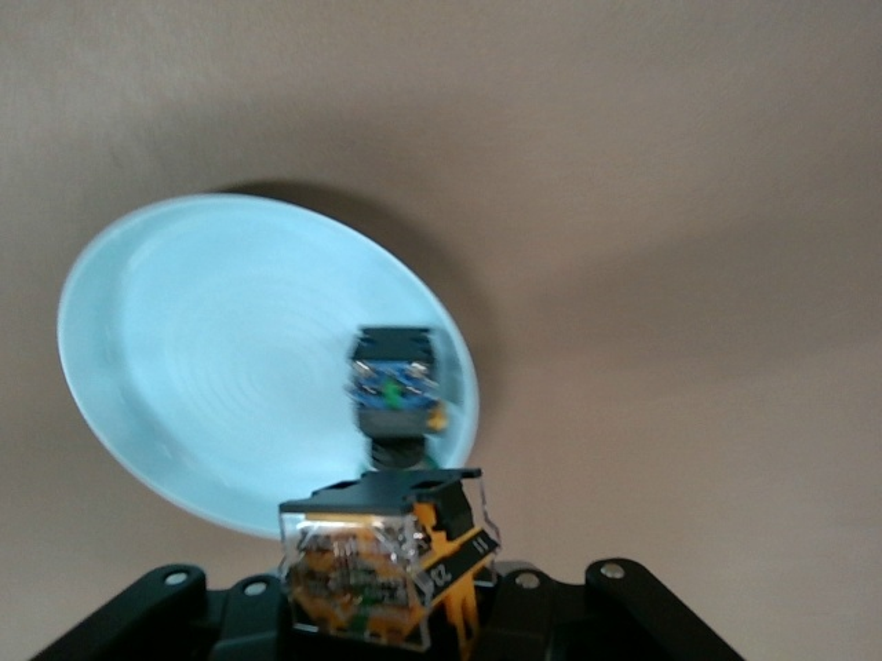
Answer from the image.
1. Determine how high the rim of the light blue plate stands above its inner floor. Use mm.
20
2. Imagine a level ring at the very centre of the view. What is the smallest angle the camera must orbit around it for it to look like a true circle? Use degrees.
30
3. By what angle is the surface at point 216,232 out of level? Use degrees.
8
